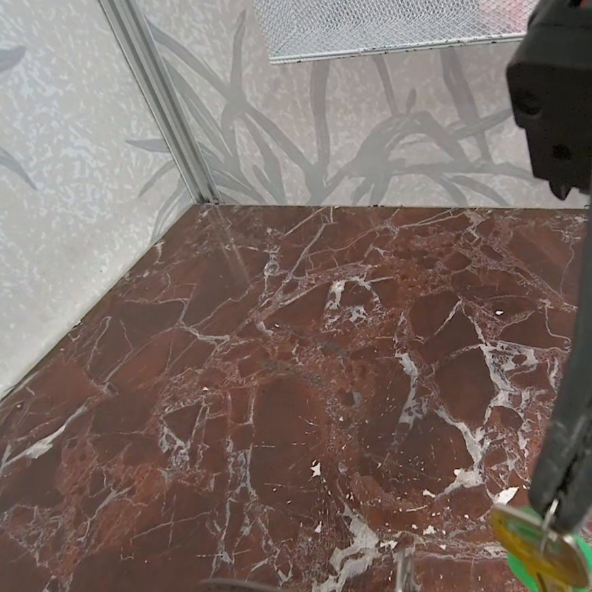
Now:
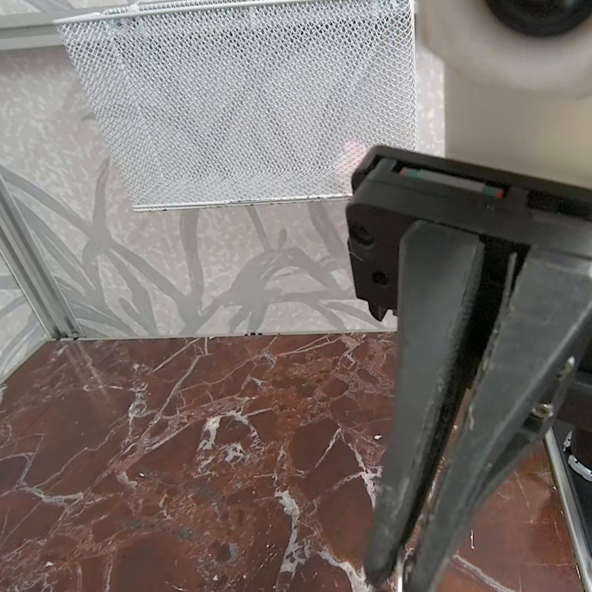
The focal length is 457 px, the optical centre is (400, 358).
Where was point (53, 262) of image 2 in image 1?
[196, 127]
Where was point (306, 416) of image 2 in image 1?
[426, 287]
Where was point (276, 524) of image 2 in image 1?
[395, 381]
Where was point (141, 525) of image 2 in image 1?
[277, 367]
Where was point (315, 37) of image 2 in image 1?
out of view
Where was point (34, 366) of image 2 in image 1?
[185, 226]
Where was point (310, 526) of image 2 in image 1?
[428, 387]
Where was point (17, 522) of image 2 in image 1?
[179, 353]
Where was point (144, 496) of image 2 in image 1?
[279, 343]
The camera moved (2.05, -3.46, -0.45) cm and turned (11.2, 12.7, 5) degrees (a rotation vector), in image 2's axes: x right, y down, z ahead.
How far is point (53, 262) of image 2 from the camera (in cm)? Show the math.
Same point in image 1: (196, 127)
Lens distortion: small, but non-square pixels can throw off triangulation
Depth by eye: about 70.9 cm
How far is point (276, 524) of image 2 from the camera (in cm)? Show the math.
Same point in image 1: (395, 381)
Lens distortion: small, but non-square pixels can throw off triangulation
Depth by eye: about 42.8 cm
